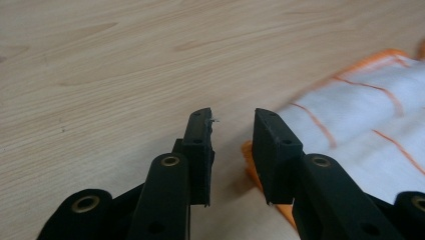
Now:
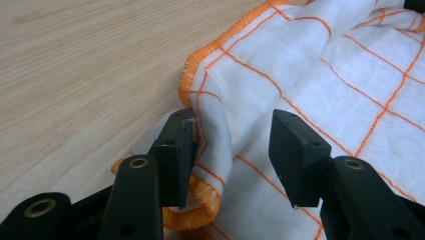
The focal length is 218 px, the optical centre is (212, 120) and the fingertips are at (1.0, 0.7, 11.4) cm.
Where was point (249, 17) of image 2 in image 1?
[366, 60]
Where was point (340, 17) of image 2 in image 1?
out of view
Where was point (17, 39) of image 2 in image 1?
[177, 63]
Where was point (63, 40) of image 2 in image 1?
[209, 67]
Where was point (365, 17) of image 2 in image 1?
out of view
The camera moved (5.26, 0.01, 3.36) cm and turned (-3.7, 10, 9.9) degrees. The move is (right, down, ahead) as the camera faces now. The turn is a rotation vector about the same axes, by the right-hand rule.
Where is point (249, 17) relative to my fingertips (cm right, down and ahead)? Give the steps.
In image 1: (366, 60)
Lens distortion: small
Corrected for the turn = (366, 60) rotated by (3.7, -10, -9.9) degrees = (305, 30)
Parallax in x = 305 - 249 = 56 px
Pixels from centre = 305 - 212 = 93 px
Depth = (focal length * move right - pixels from centre * move ahead) / parallax = (218 * 5.26 - 93 * 3.36) / 56 = (1146.68 - 312.48) / 56 = 834.2 / 56 = 14.9 cm
Right of the camera = (x - centre x) * depth / focal length = (249 - 212) * 14.9 / 218 = 2.5 cm
Down from the camera = (y - centre y) * depth / focal length = (17 - 120) * 14.9 / 218 = -7.0 cm
From the fingertips = (right, down, depth) - fingertips = (2.5, -7.0, 14.9) - (1.0, 0.7, 11.4) = (1.5, -7.7, 3.5) cm
Would closing now pinch that exact spot? no
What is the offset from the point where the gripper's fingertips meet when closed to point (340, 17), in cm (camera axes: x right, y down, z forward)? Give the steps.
In image 1: out of view, so can't triangulate
Depth by eye ≈ 15.1 cm
Right of the camera = (x - centre x) * depth / focal length = (340 - 212) * 15.1 / 218 = 8.9 cm
Down from the camera = (y - centre y) * depth / focal length = (17 - 120) * 15.1 / 218 = -7.1 cm
From the fingertips = (right, down, depth) - fingertips = (8.9, -7.1, 15.1) - (1.0, 0.7, 11.4) = (7.9, -7.8, 3.7) cm
Would closing now pinch that exact spot? no
